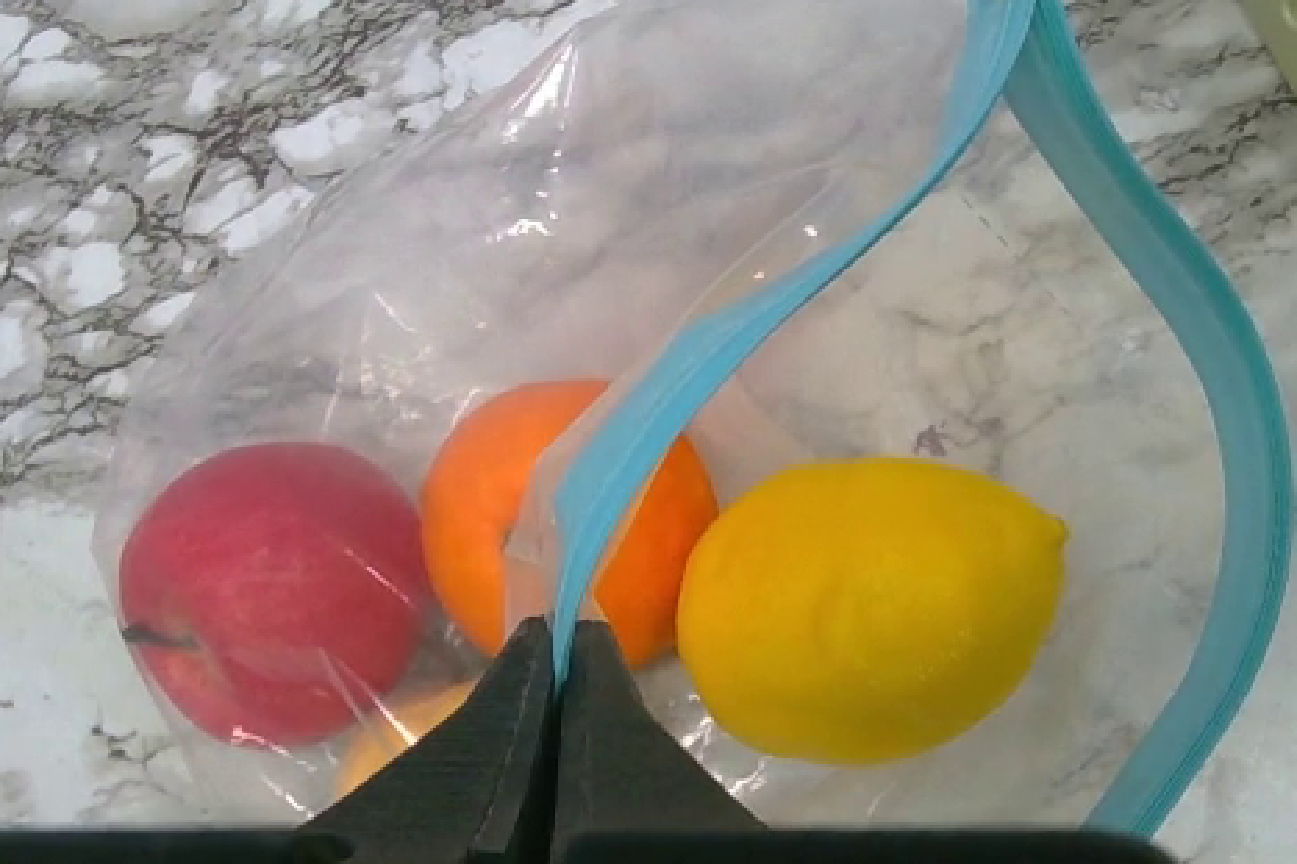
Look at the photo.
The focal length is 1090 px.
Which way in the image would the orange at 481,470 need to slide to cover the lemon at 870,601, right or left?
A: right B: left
A
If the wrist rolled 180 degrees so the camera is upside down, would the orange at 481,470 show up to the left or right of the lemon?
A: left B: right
B
